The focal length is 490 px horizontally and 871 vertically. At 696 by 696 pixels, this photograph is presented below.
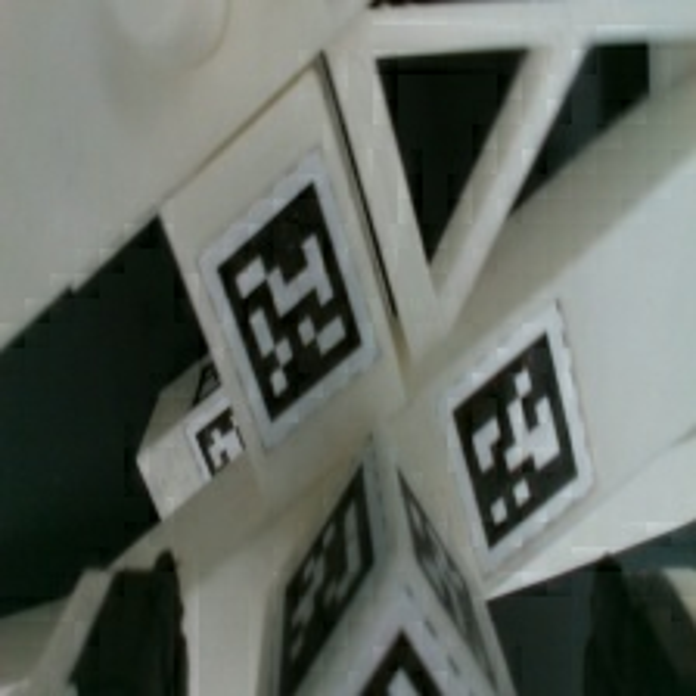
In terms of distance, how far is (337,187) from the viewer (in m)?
0.087

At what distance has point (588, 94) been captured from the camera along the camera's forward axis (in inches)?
7.12

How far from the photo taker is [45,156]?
0.268ft

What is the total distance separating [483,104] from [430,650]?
0.139 meters

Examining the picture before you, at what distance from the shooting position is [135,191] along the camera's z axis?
0.084 m

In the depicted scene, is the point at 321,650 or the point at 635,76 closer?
the point at 321,650

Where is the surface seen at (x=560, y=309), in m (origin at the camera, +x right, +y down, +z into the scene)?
(0.039, -0.004, 0.093)

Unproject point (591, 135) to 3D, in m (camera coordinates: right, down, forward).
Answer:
(0.089, -0.043, 0.183)

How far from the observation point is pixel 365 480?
3.00 inches

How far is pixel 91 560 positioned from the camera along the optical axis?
0.675ft

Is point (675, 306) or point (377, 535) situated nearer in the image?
point (377, 535)

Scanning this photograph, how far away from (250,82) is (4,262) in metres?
0.046

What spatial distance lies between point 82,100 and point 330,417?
5.2 centimetres

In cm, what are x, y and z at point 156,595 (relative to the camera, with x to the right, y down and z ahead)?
(-3.0, 2.2, 7.5)

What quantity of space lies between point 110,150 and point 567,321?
8.4 cm

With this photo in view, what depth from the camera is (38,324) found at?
0.609 ft

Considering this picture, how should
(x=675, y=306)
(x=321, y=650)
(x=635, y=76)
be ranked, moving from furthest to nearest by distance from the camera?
(x=635, y=76) > (x=675, y=306) > (x=321, y=650)

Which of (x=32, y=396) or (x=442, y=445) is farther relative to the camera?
(x=32, y=396)

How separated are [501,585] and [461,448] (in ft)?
0.066

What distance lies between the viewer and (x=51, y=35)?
0.257 feet

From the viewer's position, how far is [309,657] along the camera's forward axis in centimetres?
7.2

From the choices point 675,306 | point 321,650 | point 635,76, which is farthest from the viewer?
point 635,76

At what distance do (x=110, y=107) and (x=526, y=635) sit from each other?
20.9cm
